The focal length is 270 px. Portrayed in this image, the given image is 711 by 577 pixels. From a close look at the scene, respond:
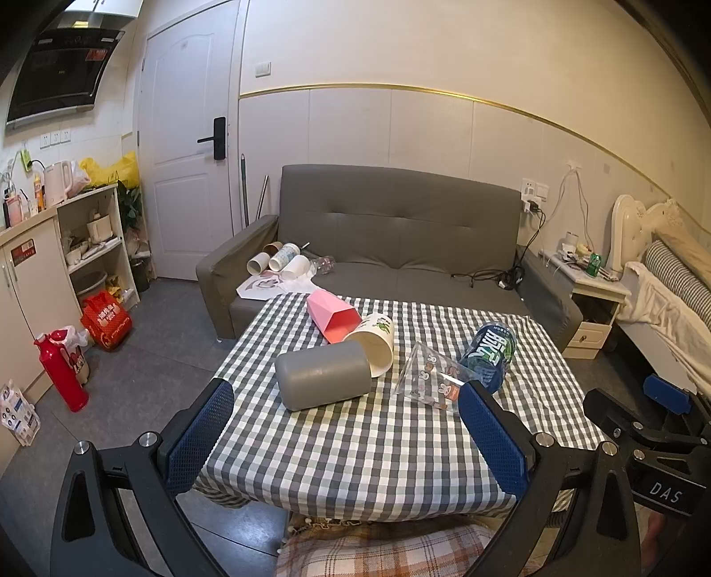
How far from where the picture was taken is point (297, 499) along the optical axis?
220mm

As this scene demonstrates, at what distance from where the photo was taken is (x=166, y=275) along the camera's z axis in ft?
5.70

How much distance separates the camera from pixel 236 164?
4.197ft

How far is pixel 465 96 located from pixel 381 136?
1.570 ft

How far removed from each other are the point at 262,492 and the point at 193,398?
86.7cm

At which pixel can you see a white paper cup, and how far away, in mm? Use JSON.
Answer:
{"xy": [373, 344], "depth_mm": 350}

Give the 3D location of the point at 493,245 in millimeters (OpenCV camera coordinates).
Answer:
(689, -270, 1124)

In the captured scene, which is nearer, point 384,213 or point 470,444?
point 470,444

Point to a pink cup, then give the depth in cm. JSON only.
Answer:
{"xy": [333, 314], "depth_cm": 40.2}

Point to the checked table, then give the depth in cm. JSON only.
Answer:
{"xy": [355, 443], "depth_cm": 27.6}

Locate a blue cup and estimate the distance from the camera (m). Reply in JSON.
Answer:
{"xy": [491, 350], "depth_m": 0.320}

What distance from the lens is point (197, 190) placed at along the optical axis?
1.38m

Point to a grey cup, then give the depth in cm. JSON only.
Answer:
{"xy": [324, 375], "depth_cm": 29.3}

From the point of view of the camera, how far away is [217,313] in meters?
0.97

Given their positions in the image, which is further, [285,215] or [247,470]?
[285,215]

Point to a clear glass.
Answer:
(429, 377)

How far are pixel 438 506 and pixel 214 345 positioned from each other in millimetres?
1203

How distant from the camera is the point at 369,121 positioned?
108.4 cm

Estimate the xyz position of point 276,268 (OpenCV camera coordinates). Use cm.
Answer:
(-28.9, -14.6, 111.9)

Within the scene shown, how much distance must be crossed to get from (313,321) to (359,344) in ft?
0.58

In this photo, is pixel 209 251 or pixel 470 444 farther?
pixel 209 251

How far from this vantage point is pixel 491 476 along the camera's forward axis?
0.739 ft

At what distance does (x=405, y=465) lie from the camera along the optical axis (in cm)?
25.1
